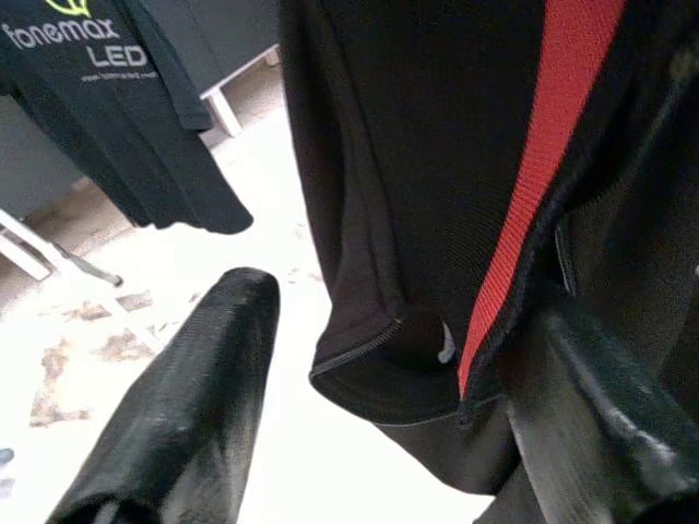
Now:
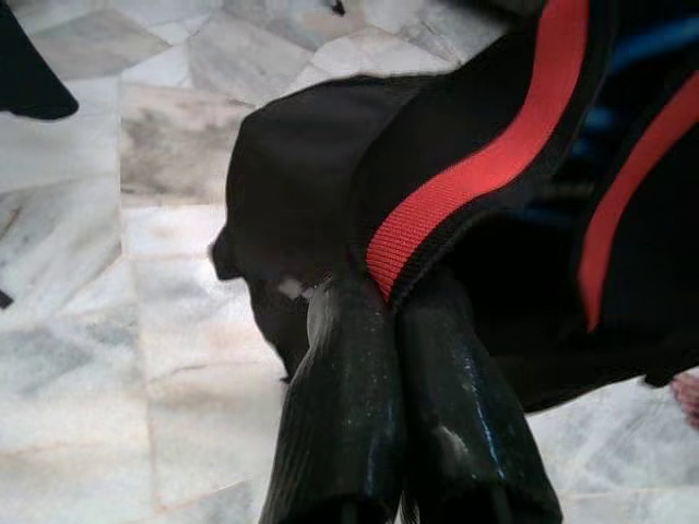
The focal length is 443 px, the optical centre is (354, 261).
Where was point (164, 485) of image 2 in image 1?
out of view
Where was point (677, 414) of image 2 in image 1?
out of view
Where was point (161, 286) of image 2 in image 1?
hidden
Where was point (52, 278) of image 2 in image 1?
hidden
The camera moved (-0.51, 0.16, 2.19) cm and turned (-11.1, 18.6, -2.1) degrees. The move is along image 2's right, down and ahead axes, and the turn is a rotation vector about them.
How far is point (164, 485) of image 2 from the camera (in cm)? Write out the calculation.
Match in image 1: out of view, so can't triangulate
Estimated depth ≈ 67.7 cm
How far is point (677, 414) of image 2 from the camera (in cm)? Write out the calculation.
Match in image 1: out of view, so can't triangulate
Estimated depth ≈ 78.4 cm
